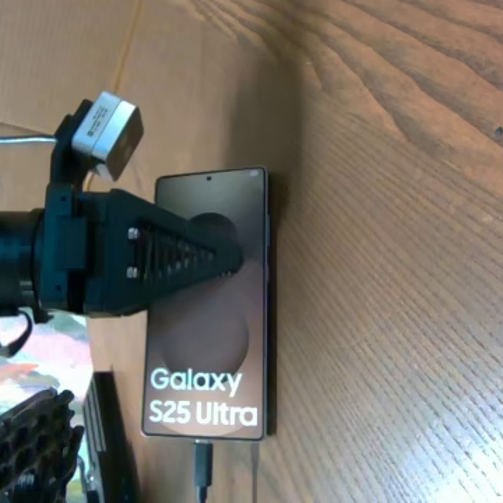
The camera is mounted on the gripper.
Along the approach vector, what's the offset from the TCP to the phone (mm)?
153
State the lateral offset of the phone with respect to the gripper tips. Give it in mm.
43 to the left
